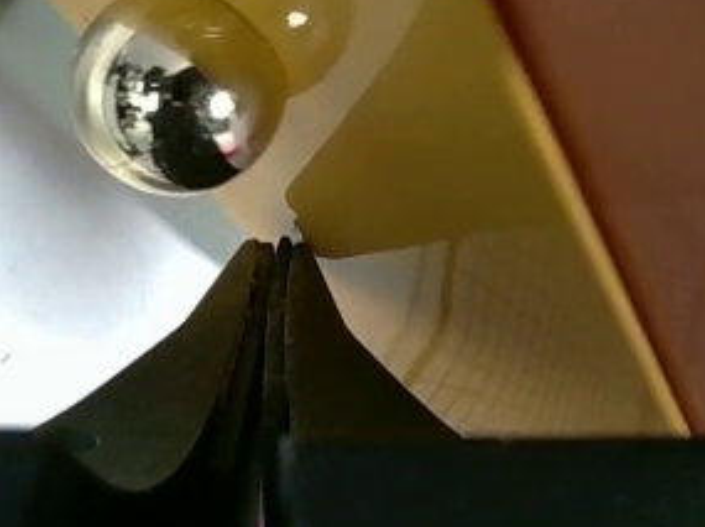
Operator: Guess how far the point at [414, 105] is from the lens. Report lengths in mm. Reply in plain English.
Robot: Around 110 mm.
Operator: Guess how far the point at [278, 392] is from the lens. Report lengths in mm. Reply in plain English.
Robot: About 92 mm from the camera.
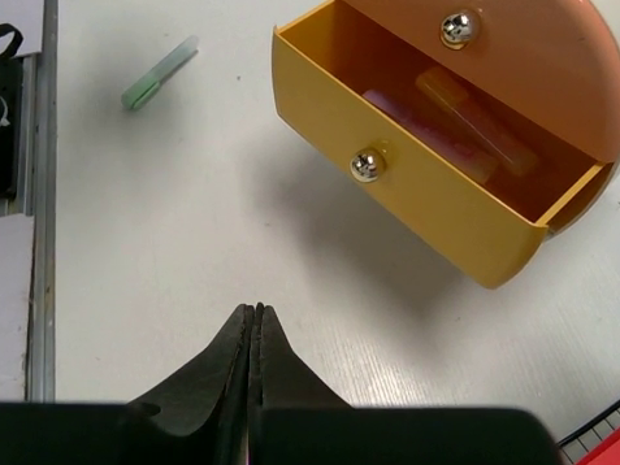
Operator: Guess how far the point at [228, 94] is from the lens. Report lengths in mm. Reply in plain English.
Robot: Around 569 mm.
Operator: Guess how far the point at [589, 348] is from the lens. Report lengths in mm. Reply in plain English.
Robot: About 422 mm from the camera.
